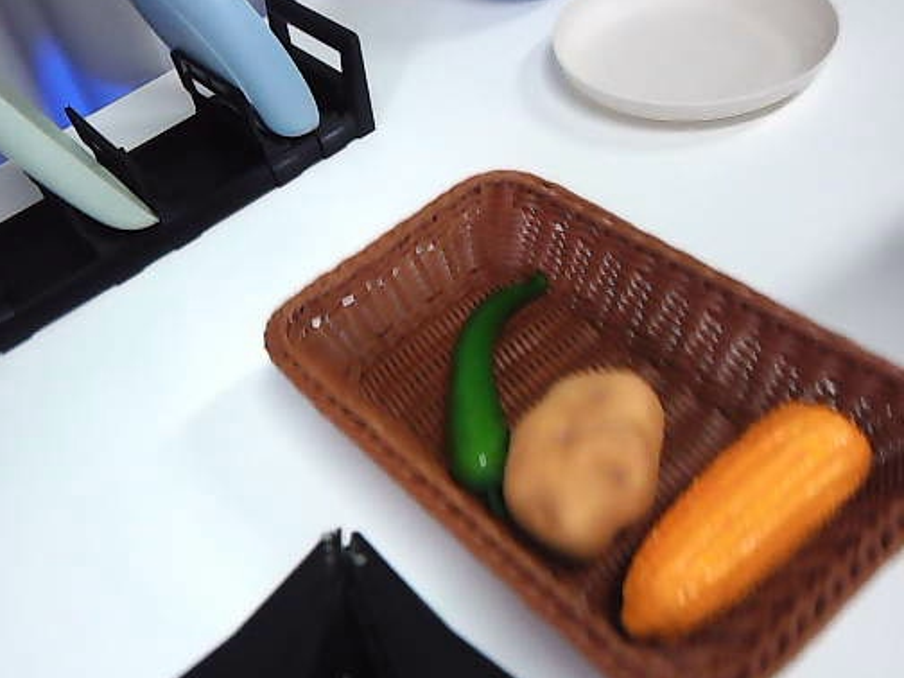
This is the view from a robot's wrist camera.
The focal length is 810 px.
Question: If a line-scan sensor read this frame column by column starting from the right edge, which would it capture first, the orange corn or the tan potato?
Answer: the orange corn

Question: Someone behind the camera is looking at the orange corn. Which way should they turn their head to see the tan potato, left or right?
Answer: left

